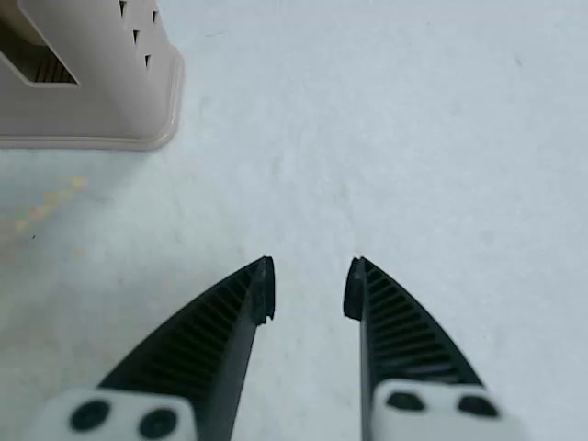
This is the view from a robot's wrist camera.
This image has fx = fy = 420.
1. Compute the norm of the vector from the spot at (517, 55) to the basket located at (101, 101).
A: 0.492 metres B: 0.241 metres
B: 0.241 metres
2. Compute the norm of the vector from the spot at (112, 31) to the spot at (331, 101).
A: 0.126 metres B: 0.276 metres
A: 0.126 metres
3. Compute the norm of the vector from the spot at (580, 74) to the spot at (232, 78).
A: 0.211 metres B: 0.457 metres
A: 0.211 metres
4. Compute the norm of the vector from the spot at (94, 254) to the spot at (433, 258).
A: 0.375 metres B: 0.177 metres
B: 0.177 metres
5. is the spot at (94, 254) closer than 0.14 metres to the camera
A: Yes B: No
B: No
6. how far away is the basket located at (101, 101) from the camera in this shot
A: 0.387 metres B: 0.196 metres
B: 0.196 metres
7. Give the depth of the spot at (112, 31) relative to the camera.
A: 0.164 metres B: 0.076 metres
A: 0.164 metres
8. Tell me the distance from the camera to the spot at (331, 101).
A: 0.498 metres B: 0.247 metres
B: 0.247 metres
